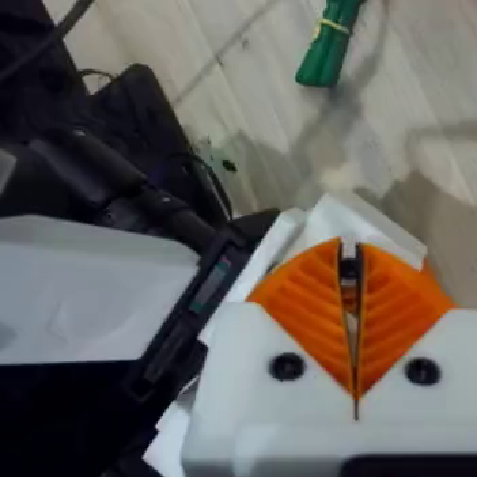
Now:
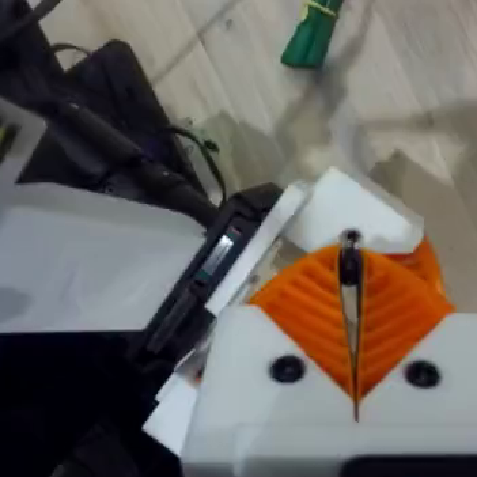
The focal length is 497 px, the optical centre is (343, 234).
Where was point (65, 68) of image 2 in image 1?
[92, 92]
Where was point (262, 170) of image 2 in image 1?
[279, 191]
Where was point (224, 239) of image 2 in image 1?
[216, 270]
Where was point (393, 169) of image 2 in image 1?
[412, 188]
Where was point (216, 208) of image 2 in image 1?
[212, 235]
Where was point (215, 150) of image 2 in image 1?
[233, 170]
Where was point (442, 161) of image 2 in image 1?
[461, 179]
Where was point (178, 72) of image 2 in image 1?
[197, 94]
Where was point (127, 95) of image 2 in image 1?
[148, 118]
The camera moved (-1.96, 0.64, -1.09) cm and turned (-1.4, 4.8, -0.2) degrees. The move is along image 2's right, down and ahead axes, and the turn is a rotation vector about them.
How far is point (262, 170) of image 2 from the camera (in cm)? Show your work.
Same point in image 1: (279, 191)
Lens distortion: small
Corrected for the turn = (279, 191) rotated by (1.4, -4.8, 0.2) degrees = (236, 178)
Shift in x = 236 − 262 = -26 px
Pixels from centre = 236 − 343 = -107 px
Depth = (focal length × move right − pixels from centre × move ahead) / shift = (497 × (-1.96) − (-107) × (-1.09)) / (-26) = (-974.12 − 116.63) / (-26) = -1090.75 / (-26) = 42.0 cm
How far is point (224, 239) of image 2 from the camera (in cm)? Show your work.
Same point in image 1: (216, 270)
Lens distortion: small
Corrected for the turn = (216, 270) rotated by (1.4, -4.8, 0.2) degrees = (171, 258)
Shift in x = 171 − 224 = -53 px
Pixels from centre = 171 − 343 = -172 px
Depth = (focal length × move right − pixels from centre × move ahead) / shift = (497 × (-1.96) − (-172) × (-1.09)) / (-53) = (-974.12 − 187.48) / (-53) = -1161.6 / (-53) = 21.9 cm
